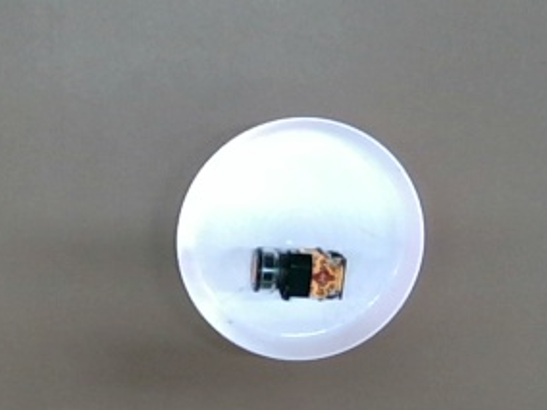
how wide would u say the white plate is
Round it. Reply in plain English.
My estimate is 18cm.

